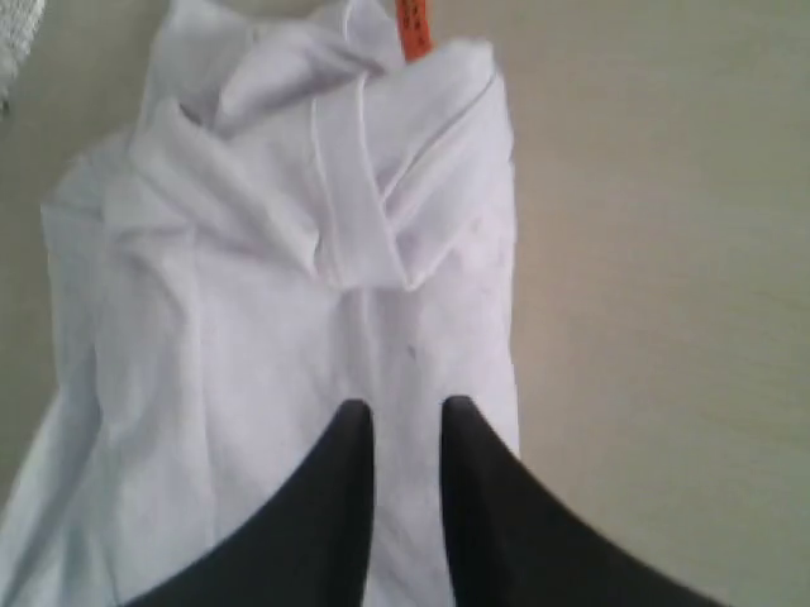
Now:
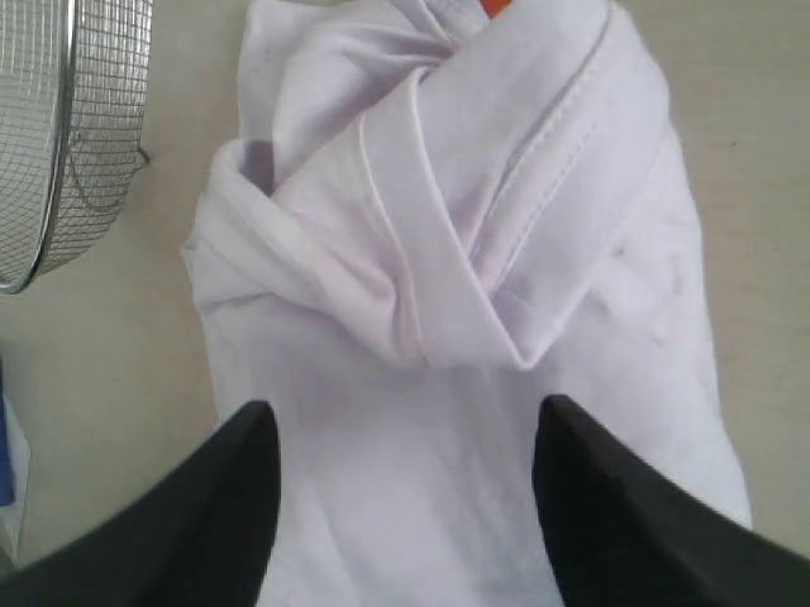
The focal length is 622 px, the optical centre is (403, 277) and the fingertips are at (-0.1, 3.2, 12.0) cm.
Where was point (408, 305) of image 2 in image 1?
[330, 239]
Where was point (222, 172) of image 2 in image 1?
[170, 120]
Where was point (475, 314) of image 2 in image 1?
[382, 247]
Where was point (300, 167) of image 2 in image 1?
[252, 129]
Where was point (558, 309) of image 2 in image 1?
[434, 255]
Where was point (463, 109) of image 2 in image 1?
[394, 110]
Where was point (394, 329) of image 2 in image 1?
[316, 255]
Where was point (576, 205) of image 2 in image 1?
[453, 190]
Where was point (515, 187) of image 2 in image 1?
[420, 169]
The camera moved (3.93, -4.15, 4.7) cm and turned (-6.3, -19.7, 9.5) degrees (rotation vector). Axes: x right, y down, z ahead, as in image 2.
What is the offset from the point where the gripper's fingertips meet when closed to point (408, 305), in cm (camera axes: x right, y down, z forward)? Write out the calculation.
Same point in image 1: (330, 239)
Lens distortion: small
Corrected for the turn = (330, 239) rotated by (6.3, 19.7, -9.5) degrees = (535, 163)
Parallax in y = 163 − 305 = -142 px
Pixels from centre = 163 − 277 = -114 px
Depth = (focal length × move down − pixels from centre × move ahead) / parallax = (622 × (-4.15) − (-114) × 4.7) / (-142) = (-2581.3 − (-535.8)) / (-142) = -2045.5 / (-142) = 14.4 cm
Right of the camera = (x − centre x) × depth / focal length = (408 − 403) × 14.4 / 622 = 0.1 cm
Down from the camera = (y − centre y) × depth / focal length = (305 − 277) × 14.4 / 622 = 0.6 cm
From the fingertips = (right, down, depth) − fingertips = (0.1, 0.6, 14.4) − (-0.1, 3.2, 12.0) = (0.2, -2.6, 2.4) cm
If I closed now, would that point be between the fingertips? no
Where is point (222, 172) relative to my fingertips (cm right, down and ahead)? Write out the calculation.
Same point in image 1: (170, 120)
Lens distortion: small
Corrected for the turn = (170, 120) rotated by (6.3, 19.7, -9.5) degrees = (363, 81)
Parallax in x = 363 − 222 = 141 px
Pixels from centre = 363 − 403 = -40 px
Depth = (focal length × move right − pixels from centre × move ahead) / parallax = (622 × 3.93 − (-40) × 4.7) / 141 = (2444.46 − (-188)) / 141 = 2632.46 / 141 = 18.7 cm
Right of the camera = (x − centre x) × depth / focal length = (222 − 403) × 18.7 / 622 = -5.4 cm
Down from the camera = (y − centre y) × depth / focal length = (172 − 277) × 18.7 / 622 = -3.2 cm
From the fingertips = (right, down, depth) − fingertips = (-5.4, -3.2, 18.7) − (-0.1, 3.2, 12.0) = (-5.3, -6.4, 6.7) cm
If I closed now, would that point be between the fingertips? no
